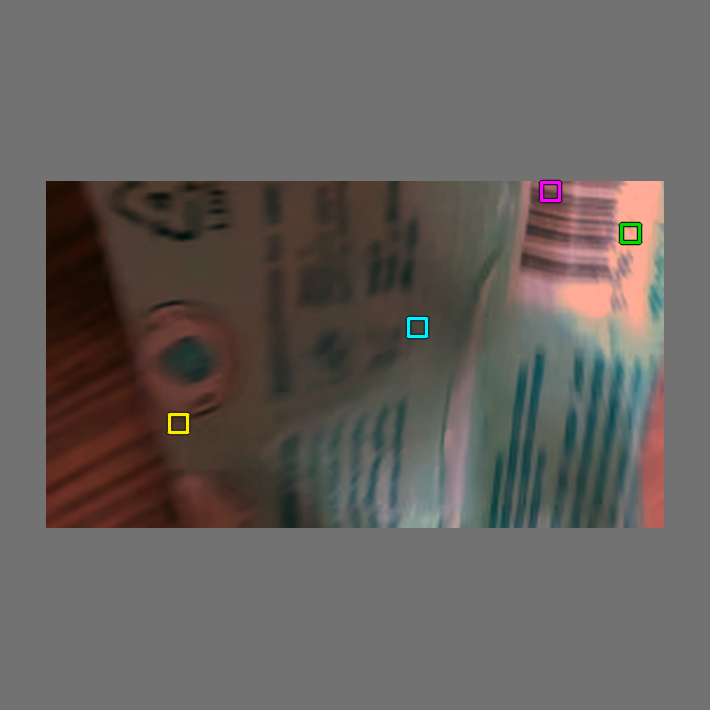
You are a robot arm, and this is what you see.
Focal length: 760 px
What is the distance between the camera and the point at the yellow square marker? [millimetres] 100 millimeters, roughly.
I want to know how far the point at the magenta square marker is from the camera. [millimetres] 82 millimeters or so.
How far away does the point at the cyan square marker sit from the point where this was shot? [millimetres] Maybe 91 millimeters.
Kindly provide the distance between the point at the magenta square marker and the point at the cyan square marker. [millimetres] Roughly 22 millimeters.
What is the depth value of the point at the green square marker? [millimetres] About 83 millimeters from the camera.
